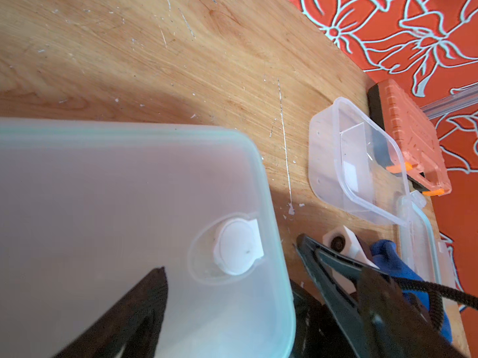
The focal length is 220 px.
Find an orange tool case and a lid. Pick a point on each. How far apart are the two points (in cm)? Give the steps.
Orange tool case: pixel (397, 114), depth ≈ 44.7 cm
Lid: pixel (71, 205), depth ≈ 14.1 cm
Gap across the image ≈ 41.3 cm
Depth gap = 44.7 - 14.1 = 30.6 cm
Distance = √(gap across the image² + depth gap²) = √(41.3² + 30.6²) = 51.4 cm
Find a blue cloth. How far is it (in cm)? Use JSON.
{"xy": [386, 259], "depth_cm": 30.4}
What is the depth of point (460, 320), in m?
0.493
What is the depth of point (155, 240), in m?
0.166
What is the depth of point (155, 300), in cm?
9.0
